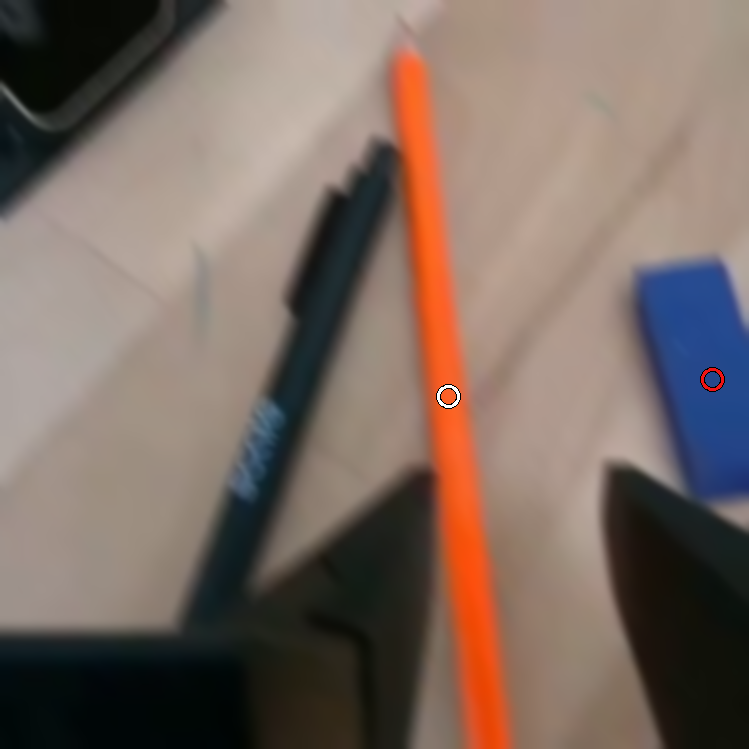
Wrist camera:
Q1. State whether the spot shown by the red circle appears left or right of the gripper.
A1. Right.

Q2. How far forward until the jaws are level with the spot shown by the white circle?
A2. 3.0 centimeters.

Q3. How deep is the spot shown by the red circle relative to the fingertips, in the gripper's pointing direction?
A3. 3.0 centimeters.

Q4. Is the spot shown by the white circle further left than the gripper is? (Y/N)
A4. Y.

